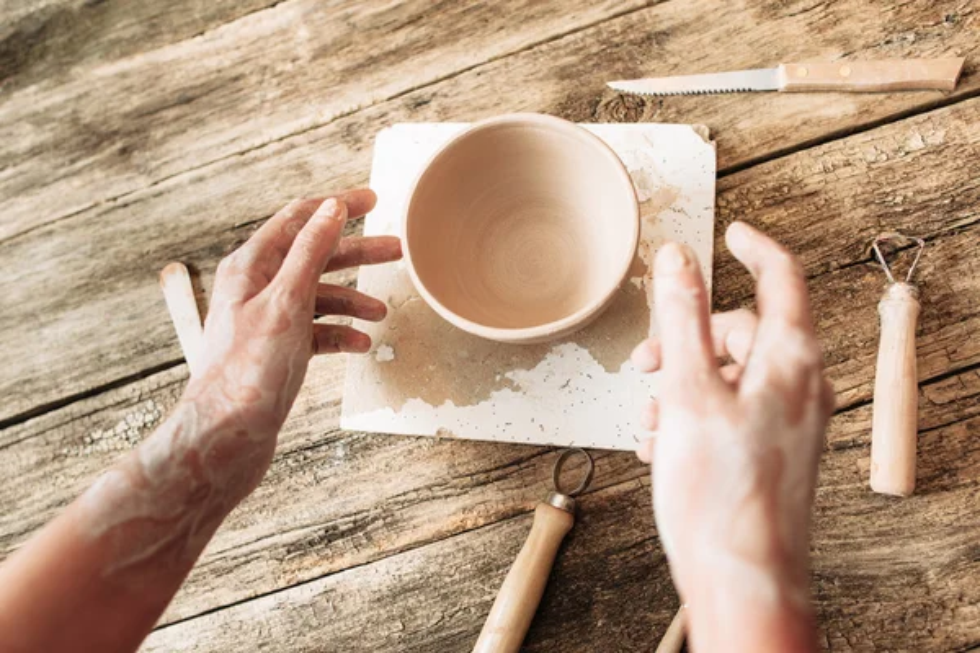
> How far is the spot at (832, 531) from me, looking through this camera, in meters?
~0.623m
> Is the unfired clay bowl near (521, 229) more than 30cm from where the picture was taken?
yes
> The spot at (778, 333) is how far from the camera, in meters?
~0.490m
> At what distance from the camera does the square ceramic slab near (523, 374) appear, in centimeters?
~65.6cm
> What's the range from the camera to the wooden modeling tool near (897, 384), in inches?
~23.7in
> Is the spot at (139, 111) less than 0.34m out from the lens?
no
